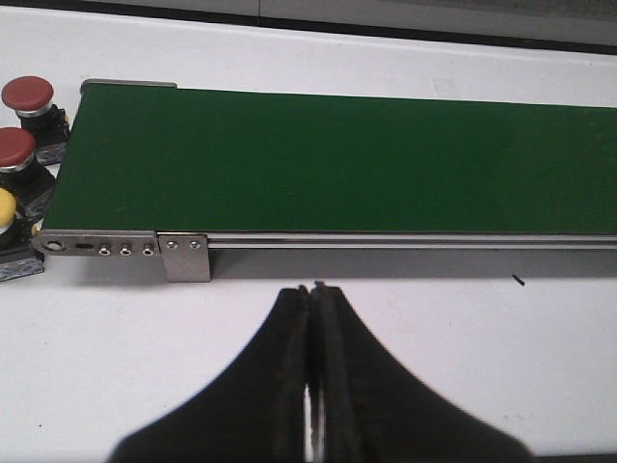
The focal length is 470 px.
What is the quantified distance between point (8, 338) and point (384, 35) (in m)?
0.53

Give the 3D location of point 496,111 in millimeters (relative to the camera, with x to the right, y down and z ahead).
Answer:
(176, -93, 448)

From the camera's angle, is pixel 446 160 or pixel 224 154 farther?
pixel 446 160

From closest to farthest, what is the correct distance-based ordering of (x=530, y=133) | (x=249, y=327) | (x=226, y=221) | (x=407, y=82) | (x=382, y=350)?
1. (x=382, y=350)
2. (x=226, y=221)
3. (x=249, y=327)
4. (x=530, y=133)
5. (x=407, y=82)

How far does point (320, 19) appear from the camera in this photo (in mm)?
603

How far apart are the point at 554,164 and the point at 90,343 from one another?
40.4 cm

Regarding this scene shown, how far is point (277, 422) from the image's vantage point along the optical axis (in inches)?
2.54

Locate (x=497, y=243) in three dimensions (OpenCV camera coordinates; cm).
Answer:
(14.7, 2.6, 37.0)

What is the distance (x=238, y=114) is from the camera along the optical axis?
40.5cm

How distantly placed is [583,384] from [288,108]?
0.33m

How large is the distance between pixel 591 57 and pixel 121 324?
2.185ft

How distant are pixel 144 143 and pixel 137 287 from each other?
0.11 metres

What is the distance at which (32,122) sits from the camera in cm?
39.5

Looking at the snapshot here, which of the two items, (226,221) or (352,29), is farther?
(352,29)

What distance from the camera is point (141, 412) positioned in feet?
1.06

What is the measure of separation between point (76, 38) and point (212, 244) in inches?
13.92

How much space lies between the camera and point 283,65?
0.56 m

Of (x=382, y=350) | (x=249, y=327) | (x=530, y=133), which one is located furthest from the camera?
(x=530, y=133)

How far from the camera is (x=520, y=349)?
38.4 centimetres

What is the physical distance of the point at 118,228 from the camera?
0.33m

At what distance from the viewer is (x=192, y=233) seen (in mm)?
333

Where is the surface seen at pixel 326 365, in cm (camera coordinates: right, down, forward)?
(0.3, 2.8, 8.6)
